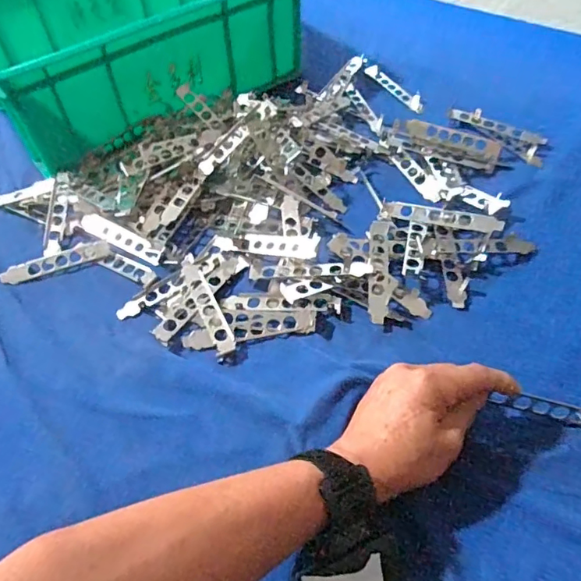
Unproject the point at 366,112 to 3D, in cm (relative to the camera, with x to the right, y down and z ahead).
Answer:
(10.1, -23.8, 68.1)

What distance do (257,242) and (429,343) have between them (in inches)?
8.11

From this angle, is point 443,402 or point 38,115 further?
point 38,115

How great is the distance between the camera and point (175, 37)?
612 millimetres

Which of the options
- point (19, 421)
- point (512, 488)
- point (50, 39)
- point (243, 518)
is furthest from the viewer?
point (50, 39)

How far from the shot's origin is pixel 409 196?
1.924 feet

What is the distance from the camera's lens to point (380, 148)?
24.91 inches

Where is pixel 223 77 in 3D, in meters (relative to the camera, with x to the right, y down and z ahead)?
(-0.092, -0.290, 0.690)

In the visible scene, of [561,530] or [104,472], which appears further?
[104,472]

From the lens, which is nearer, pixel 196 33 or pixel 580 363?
pixel 580 363

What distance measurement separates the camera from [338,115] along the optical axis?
2.188 ft

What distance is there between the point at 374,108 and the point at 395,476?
51.4 cm

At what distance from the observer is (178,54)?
0.632 meters

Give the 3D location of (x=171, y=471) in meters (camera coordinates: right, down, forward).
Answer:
(-0.096, 0.145, 0.396)

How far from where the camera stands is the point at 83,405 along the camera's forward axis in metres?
0.443

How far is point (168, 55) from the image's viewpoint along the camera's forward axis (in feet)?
2.042

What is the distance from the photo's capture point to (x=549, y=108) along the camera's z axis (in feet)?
2.201

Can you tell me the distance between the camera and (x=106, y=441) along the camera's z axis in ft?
1.374

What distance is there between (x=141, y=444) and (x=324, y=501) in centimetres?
18.5

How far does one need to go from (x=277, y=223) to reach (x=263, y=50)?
29.5 centimetres

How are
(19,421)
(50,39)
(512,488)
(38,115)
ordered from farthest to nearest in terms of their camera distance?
(50,39)
(38,115)
(19,421)
(512,488)

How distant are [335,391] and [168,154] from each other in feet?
1.136

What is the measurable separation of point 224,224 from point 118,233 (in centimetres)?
12.0
